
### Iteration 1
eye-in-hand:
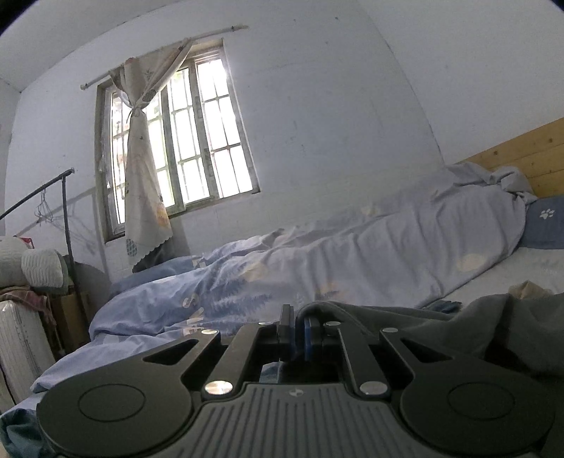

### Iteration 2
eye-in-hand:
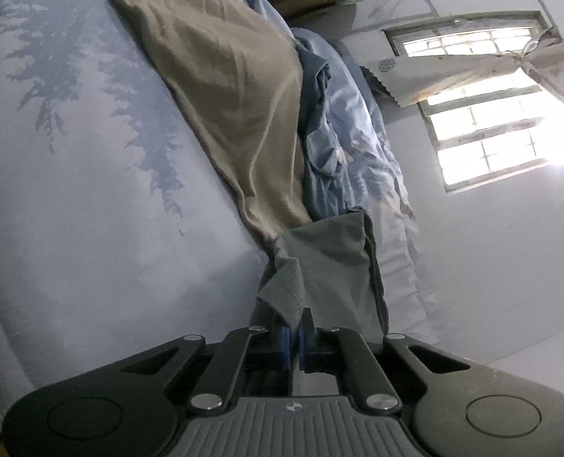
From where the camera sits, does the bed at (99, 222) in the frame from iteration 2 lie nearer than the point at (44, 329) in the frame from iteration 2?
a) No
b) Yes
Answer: a) No
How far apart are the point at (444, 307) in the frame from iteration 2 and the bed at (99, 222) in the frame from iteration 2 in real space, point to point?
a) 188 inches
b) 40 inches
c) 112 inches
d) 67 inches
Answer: d) 67 inches
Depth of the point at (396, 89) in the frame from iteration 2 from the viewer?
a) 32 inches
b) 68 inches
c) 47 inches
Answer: c) 47 inches
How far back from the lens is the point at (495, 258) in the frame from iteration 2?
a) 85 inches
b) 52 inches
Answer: b) 52 inches
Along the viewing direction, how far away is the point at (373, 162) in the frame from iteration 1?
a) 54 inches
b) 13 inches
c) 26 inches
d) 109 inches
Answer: a) 54 inches
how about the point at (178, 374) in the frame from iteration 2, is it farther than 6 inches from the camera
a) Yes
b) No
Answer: b) No
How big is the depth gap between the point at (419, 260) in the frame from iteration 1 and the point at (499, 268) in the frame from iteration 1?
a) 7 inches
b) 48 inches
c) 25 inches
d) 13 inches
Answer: a) 7 inches
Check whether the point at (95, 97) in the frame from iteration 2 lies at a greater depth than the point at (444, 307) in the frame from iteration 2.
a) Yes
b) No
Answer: b) No
